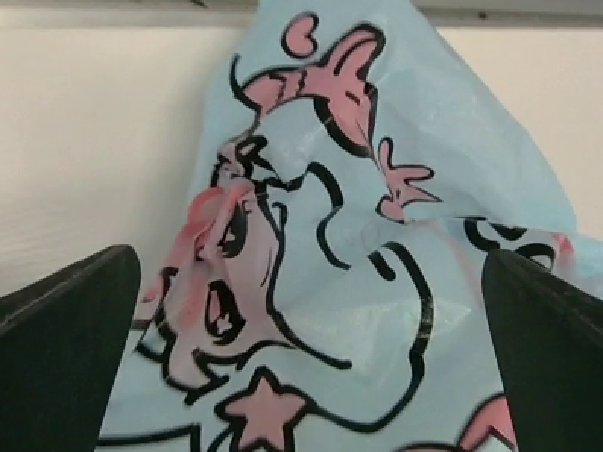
Prompt: Quick one: depth of pixel (x=260, y=416)?
Response: 18.3 cm

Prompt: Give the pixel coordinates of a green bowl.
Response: not visible

